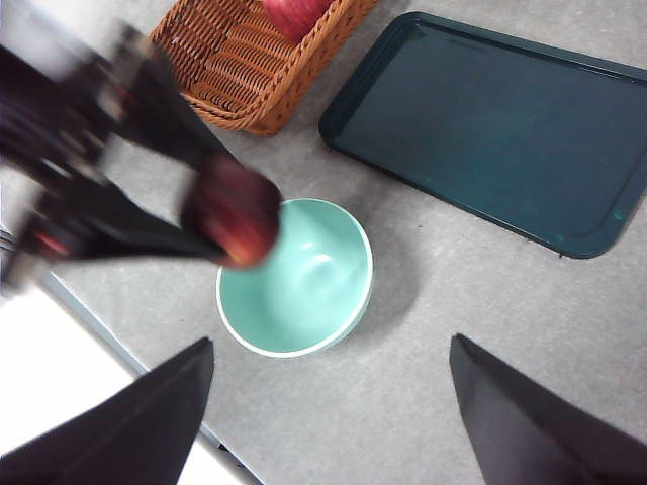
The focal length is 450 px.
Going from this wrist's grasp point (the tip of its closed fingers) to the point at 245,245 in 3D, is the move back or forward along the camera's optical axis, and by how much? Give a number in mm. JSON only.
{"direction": "forward", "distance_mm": 93}

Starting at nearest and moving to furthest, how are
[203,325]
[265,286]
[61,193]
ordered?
[61,193], [265,286], [203,325]

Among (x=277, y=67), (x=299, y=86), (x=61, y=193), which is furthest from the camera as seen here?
(x=277, y=67)

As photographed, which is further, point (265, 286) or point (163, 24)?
point (163, 24)

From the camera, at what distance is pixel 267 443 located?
341mm

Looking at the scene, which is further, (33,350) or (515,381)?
(33,350)

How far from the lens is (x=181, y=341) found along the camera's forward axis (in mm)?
398

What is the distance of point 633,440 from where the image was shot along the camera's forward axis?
0.07m

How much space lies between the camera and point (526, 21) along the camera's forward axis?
412mm

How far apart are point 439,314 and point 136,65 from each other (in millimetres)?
250

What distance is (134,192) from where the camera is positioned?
19.12 inches

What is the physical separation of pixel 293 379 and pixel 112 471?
11.22 inches

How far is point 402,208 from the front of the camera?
38.0 centimetres

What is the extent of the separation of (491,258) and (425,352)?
0.282ft

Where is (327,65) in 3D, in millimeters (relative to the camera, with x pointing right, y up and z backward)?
(-4, 181, -468)

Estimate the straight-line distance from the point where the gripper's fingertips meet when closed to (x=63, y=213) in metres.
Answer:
0.12

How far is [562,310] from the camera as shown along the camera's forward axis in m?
0.31

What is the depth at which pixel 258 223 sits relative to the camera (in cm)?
21.6

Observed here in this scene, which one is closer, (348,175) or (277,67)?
(348,175)

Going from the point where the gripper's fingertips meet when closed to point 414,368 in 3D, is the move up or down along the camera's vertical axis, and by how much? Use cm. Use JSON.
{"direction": "down", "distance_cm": 6.2}

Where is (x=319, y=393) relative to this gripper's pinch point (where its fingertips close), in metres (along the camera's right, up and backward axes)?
(-0.010, -0.085, -0.219)

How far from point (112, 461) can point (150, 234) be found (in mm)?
134

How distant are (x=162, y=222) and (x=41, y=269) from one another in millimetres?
52

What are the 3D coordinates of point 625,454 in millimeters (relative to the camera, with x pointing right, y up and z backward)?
(45, -32, -69)

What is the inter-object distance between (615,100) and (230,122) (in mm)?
309

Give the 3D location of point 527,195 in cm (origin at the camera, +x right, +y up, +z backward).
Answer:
(14.8, 3.5, -34.7)

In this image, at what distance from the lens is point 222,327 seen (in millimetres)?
392
